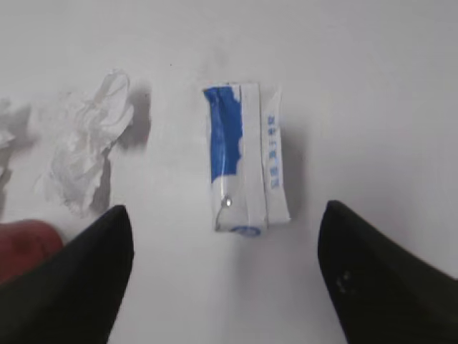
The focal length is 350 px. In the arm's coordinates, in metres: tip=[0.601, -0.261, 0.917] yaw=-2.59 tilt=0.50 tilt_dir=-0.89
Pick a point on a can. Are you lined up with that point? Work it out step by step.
Can: pixel (21, 247)
Where the gripper would land: (230, 223)
Gap right in the picture ≈ -0.126 m
Gap up in the picture ≈ -0.020 m
Picture right, in the arm's axes = (cos(yaw), sin(yaw)) = (cos(-2.59), sin(-2.59)) = (-0.852, -0.524)
Picture up, in the arm's axes = (-sin(yaw), cos(yaw)) = (0.524, -0.852)
Move = gap right × picture right + gap up × picture up = -0.126 × (-0.852, -0.524) + (-0.020) × (0.524, -0.852) = (0.097, 0.083) m
Target = tip + move = (0.601, -0.261) + (0.097, 0.083) = (0.698, -0.178) m
Distance to move = √(0.097² + 0.083²) = 0.128 m
Lined up (within 0.02 m)? 0.128 ≥ 0.02, so no
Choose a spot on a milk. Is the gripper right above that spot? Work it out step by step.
Milk: pixel (245, 165)
Where the gripper would land: (230, 223)
Gap right in the picture ≈ 0.007 m
Gap up in the picture ≈ 0.025 m
Picture right, in the arm's axes = (cos(yaw), sin(yaw)) = (cos(-2.59), sin(-2.59)) = (-0.852, -0.524)
Picture up, in the arm's axes = (-sin(yaw), cos(yaw)) = (0.524, -0.852)
Move = gap right × picture right + gap up × picture up = 0.007 × (-0.852, -0.524) + 0.025 × (0.524, -0.852) = (0.007, -0.025) m
Target = tip + move = (0.601, -0.261) + (0.007, -0.025) = (0.608, -0.286) m
Distance to move = √(0.007² + (-0.025)²) = 0.026 m
Lined up (within 0.02 m)? 0.026 ≥ 0.02, so no
